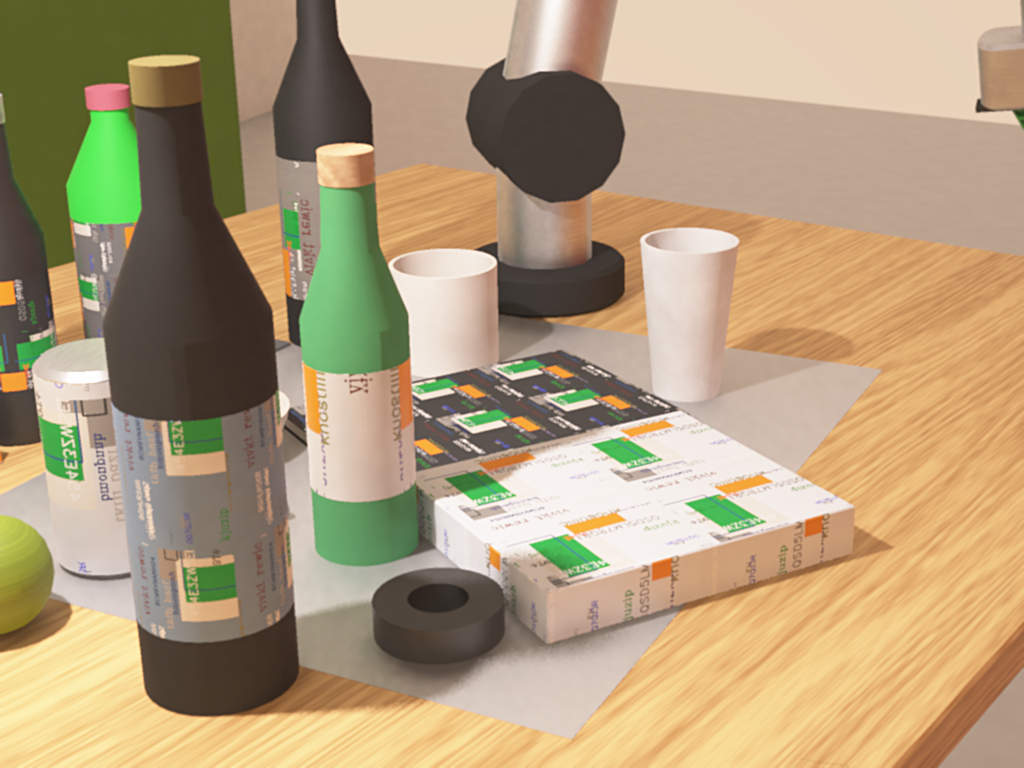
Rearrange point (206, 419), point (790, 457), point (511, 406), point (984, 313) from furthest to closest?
point (984, 313), point (511, 406), point (790, 457), point (206, 419)

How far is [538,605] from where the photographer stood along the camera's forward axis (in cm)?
79.5

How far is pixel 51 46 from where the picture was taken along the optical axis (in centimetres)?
267.6

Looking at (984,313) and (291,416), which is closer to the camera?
(291,416)

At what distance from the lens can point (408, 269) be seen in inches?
47.44

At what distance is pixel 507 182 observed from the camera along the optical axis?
129.4cm

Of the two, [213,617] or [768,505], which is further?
[768,505]

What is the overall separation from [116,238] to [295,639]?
43.5cm

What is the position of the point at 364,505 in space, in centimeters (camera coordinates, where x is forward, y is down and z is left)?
(86.7, 6.7, 8.2)

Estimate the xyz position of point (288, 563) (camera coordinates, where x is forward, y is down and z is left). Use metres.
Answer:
(0.747, 0.086, 0.107)

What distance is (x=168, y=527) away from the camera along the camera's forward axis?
70.5 centimetres

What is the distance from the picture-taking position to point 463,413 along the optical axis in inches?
42.07

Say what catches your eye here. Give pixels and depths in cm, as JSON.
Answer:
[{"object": "bottle", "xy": [357, 377], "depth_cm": 84.1}, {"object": "box", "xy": [627, 522], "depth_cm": 85.8}]

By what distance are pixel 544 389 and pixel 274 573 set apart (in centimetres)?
40.8

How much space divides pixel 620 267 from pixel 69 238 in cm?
171.7

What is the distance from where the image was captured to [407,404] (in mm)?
867

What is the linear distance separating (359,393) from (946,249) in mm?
806

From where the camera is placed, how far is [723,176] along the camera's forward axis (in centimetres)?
461.3
